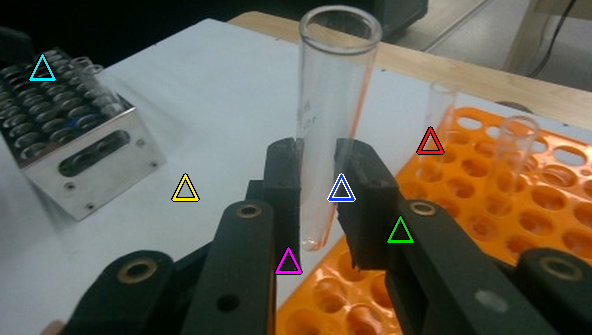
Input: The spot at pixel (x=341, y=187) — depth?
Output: 91mm.
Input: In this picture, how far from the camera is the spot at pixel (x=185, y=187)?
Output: 304mm.
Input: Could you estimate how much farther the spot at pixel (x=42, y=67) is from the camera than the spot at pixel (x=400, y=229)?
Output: 295mm.
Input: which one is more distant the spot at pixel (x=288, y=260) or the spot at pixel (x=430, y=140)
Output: The spot at pixel (x=430, y=140).
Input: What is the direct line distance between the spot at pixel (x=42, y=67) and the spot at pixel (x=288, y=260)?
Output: 443mm.
